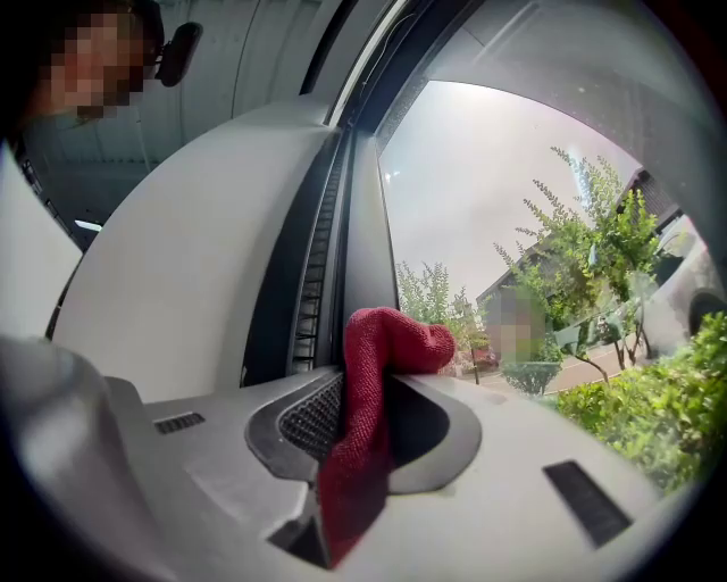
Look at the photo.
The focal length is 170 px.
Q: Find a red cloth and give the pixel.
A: (381,341)
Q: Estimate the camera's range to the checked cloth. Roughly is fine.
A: I don't see a checked cloth.
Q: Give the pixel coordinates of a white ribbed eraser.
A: There isn't a white ribbed eraser in this view.
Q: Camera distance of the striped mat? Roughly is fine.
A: No striped mat in view, so I can't say.
